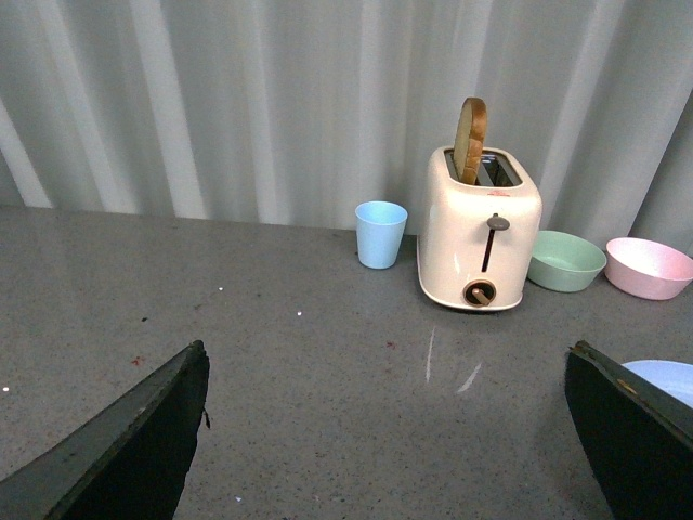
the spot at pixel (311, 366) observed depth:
48.3 cm.
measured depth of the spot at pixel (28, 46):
67.5 cm.
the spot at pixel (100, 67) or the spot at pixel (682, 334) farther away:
The spot at pixel (100, 67).
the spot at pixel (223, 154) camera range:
75.1 cm.
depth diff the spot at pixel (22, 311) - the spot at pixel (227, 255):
-13.7 cm.
